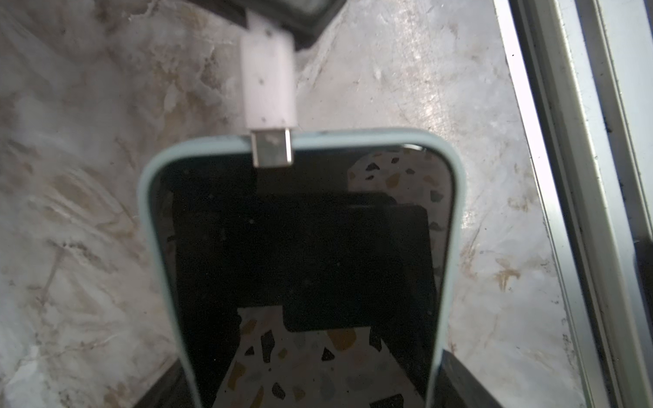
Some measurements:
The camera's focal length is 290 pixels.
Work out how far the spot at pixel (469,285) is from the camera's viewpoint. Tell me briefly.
Maybe 6.0 inches.
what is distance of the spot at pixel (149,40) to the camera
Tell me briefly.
Depth: 5.8 inches.
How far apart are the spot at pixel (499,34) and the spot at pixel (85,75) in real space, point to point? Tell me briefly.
8.3 inches or so.
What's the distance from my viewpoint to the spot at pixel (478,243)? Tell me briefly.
Close to 5.9 inches.
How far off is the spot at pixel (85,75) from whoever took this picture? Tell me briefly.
Estimated at 5.8 inches.
